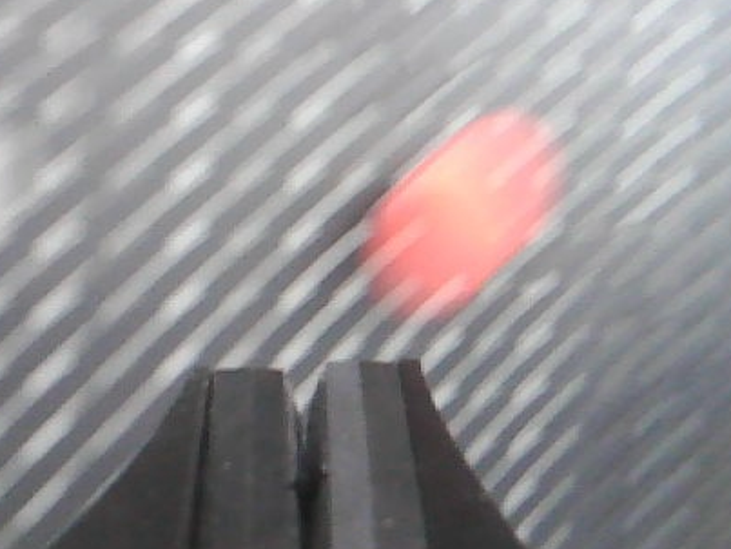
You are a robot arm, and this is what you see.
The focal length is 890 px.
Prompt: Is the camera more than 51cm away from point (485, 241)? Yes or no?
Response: No

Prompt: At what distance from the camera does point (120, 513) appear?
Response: About 7.9cm.

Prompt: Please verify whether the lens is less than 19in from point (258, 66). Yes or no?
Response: Yes

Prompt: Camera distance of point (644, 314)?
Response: About 29.5cm from the camera.

